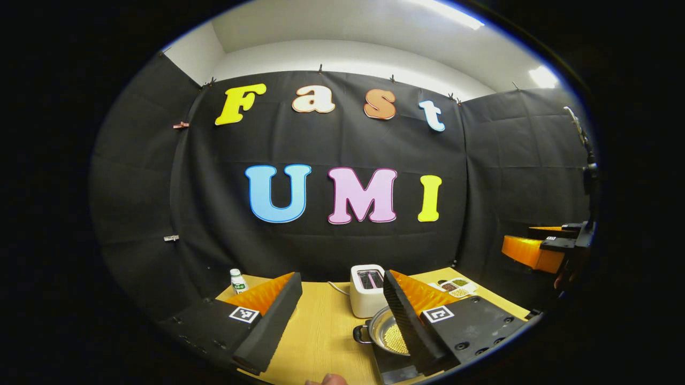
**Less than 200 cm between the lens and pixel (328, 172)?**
Yes

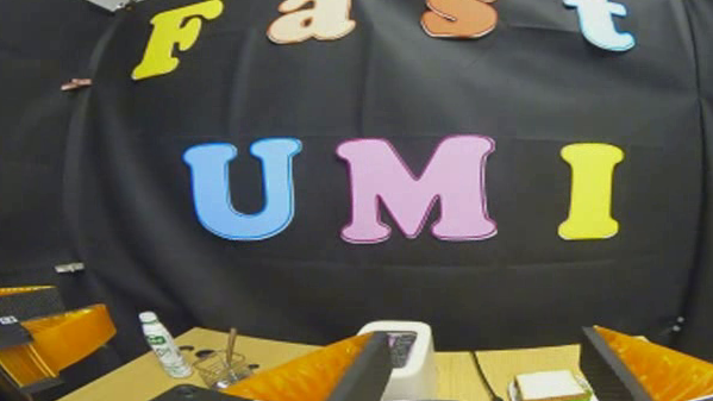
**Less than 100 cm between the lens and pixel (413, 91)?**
Yes

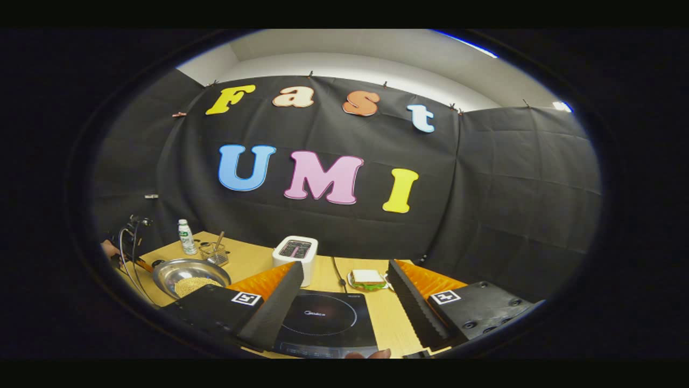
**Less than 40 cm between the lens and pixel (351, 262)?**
No

